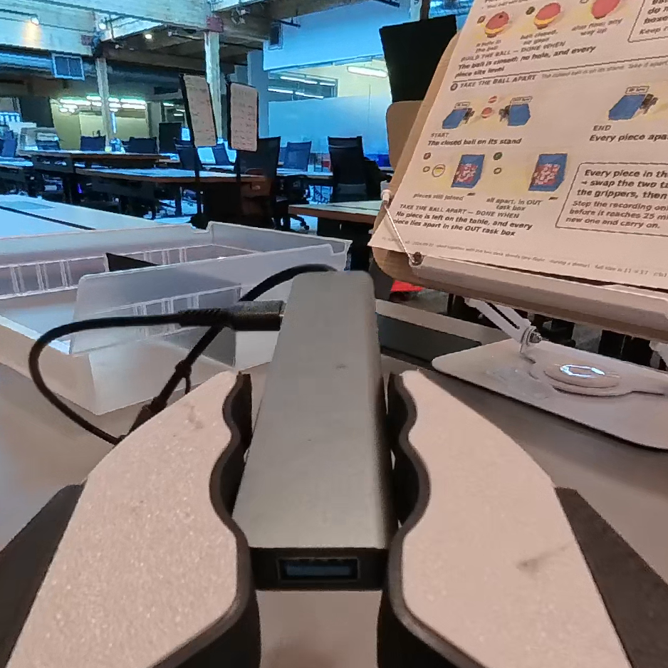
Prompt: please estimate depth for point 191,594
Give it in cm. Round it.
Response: About 7 cm.

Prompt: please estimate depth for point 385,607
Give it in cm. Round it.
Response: About 7 cm.

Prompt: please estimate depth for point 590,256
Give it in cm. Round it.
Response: About 38 cm.

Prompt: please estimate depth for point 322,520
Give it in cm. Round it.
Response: About 9 cm.

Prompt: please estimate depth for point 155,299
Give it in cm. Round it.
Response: About 41 cm.

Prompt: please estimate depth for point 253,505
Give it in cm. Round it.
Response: About 9 cm.

